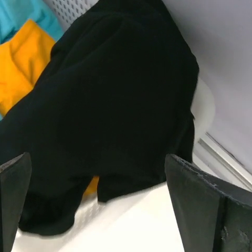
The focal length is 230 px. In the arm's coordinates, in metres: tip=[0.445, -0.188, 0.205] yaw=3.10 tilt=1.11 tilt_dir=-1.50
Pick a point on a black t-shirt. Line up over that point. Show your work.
Black t-shirt: pixel (112, 94)
Spot straight below the gripper: (109, 163)
Offset right in the picture ≈ 0.006 m
Offset up in the picture ≈ 0.052 m
Picture right, in the arm's axes = (cos(yaw), sin(yaw)) = (cos(3.10), sin(3.10)) = (-0.999, 0.042)
Picture up, in the arm's axes = (-sin(yaw), cos(yaw)) = (-0.042, -0.999)
Move = offset right * picture right + offset up * picture up = 0.006 * (-0.999, 0.042) + 0.052 * (-0.042, -0.999) = (-0.008, -0.052) m
Target = tip + move = (0.445, -0.188) + (-0.008, -0.052) = (0.437, -0.240) m
Distance to move = sqrt((-0.008)^2 + (-0.052)^2) = 0.053 m
Lined up already (within 0.02 m)? 0.053 >= 0.02, so no
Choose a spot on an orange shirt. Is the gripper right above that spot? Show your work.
Orange shirt: pixel (7, 78)
Spot straight below the gripper: (109, 163)
Offset right in the picture ≈ -0.120 m
Offset up in the picture ≈ 0.097 m
Picture right, in the arm's axes = (cos(yaw), sin(yaw)) = (cos(3.10), sin(3.10)) = (-0.999, 0.042)
Picture up, in the arm's axes = (-sin(yaw), cos(yaw)) = (-0.042, -0.999)
Move = offset right * picture right + offset up * picture up = -0.120 * (-0.999, 0.042) + 0.097 * (-0.042, -0.999) = (0.116, -0.102) m
Target = tip + move = (0.445, -0.188) + (0.116, -0.102) = (0.561, -0.290) m
Distance to move = sqrt(0.116^2 + (-0.102)^2) = 0.154 m
Lined up (within 0.02 m)? 0.154 >= 0.02, so no
